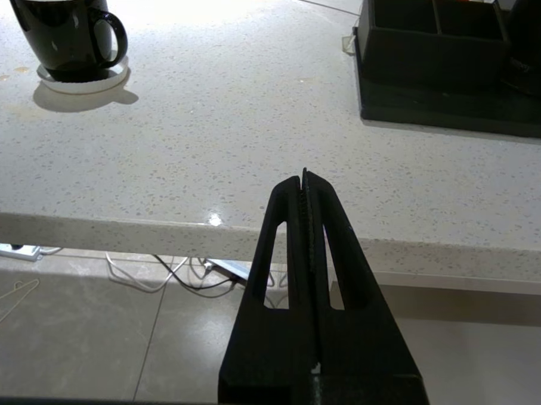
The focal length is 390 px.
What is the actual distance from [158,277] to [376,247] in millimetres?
1087

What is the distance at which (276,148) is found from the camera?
337mm

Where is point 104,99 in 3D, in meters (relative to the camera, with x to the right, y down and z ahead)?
(-0.167, -0.104, 0.386)

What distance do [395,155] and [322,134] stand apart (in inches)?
2.70

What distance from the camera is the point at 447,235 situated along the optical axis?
29.1 centimetres

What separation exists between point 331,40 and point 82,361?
3.397 feet

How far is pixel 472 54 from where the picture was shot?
421 mm

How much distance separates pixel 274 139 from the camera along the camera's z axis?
346 mm

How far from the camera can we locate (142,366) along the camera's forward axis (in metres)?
1.053

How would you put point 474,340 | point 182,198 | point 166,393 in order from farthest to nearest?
point 166,393 > point 474,340 > point 182,198

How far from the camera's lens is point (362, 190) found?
31.5 centimetres

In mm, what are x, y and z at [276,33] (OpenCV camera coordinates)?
(8, -229, 521)

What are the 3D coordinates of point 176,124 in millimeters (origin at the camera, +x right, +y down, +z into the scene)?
(-87, -72, 355)

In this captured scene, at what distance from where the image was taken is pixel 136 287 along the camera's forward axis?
48.06 inches

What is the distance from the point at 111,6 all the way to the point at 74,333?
35.93 inches

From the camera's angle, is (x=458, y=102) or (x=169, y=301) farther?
(x=169, y=301)

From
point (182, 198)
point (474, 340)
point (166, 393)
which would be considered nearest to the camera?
point (182, 198)

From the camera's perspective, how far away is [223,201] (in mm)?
286

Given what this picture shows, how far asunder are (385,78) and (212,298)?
95.4 cm

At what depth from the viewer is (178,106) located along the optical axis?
378 mm

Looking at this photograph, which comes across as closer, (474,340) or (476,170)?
(476,170)

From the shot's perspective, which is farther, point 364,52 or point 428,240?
point 364,52

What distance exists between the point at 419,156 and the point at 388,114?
0.057 metres
